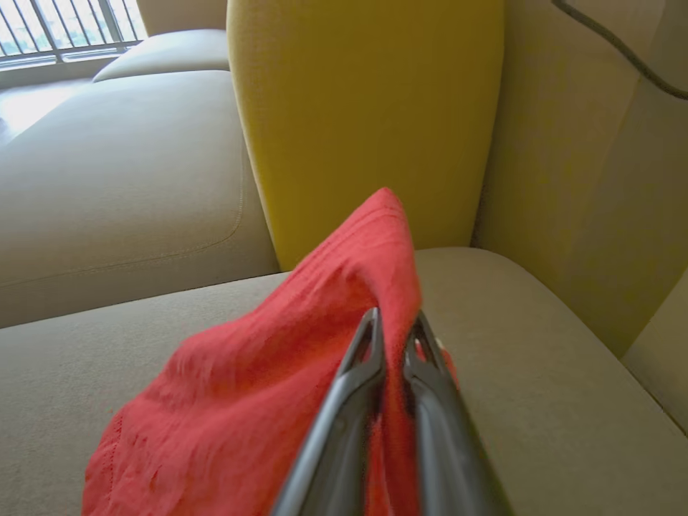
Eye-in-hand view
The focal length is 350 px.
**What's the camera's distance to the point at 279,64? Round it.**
Close to 15 in.

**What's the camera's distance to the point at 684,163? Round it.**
Close to 12 in.

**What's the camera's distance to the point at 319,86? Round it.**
Close to 15 in.

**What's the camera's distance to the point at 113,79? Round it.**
Close to 51 in.

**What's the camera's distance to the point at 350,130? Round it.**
Close to 16 in.

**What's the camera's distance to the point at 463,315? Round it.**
Close to 13 in.

